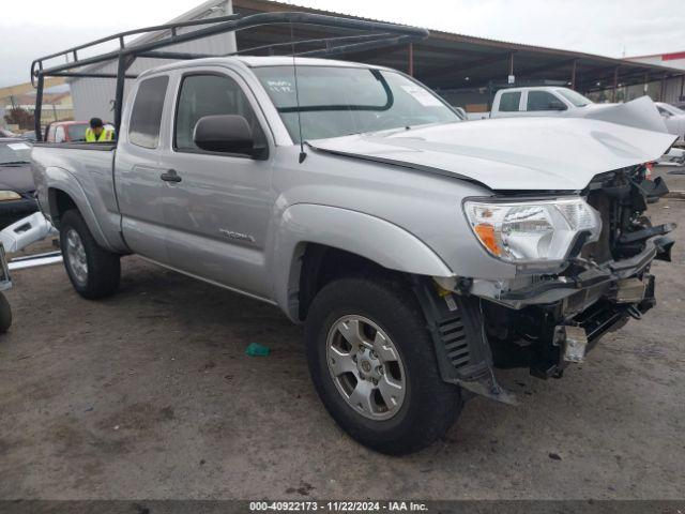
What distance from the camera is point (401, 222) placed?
235cm

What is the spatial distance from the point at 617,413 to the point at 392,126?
2.07 m

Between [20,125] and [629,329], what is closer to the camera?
[629,329]

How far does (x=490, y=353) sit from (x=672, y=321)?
258 centimetres

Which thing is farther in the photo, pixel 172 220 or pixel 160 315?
pixel 160 315

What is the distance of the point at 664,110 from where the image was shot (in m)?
17.1

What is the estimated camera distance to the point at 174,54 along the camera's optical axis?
5.41 meters

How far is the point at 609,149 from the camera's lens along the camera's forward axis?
8.79 ft

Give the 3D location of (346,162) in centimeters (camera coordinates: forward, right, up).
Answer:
(266, 2, 44)

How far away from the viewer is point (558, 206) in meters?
2.23

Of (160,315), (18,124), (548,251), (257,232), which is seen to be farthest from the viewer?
(18,124)

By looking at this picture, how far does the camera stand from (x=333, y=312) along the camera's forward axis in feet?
9.03

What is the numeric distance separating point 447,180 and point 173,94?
2334 millimetres

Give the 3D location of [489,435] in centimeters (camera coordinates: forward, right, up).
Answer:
(292, 76, -92)

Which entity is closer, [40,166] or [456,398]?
[456,398]

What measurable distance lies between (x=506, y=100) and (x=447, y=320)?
41.5 feet

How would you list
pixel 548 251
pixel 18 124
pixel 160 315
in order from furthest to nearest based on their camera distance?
pixel 18 124
pixel 160 315
pixel 548 251

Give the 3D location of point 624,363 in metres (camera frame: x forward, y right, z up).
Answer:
(3.63, 1.81, -0.68)

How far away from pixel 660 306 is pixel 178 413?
3.79 m

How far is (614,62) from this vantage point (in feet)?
89.8

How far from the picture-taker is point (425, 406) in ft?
7.98

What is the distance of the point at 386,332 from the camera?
2.52m

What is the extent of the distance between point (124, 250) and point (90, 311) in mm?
799
